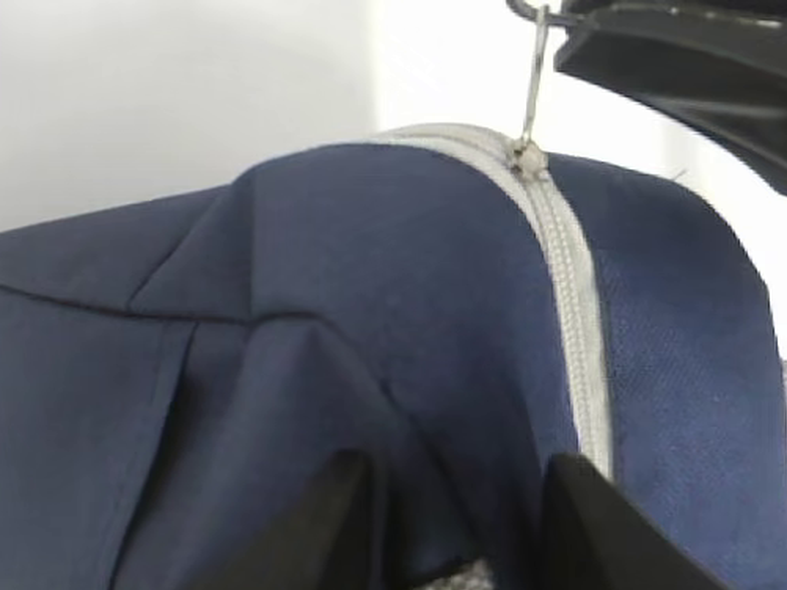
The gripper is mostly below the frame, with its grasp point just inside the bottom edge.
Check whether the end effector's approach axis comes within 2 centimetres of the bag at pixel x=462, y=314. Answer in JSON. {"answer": false}
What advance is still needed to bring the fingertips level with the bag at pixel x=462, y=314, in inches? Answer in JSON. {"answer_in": 0.6}
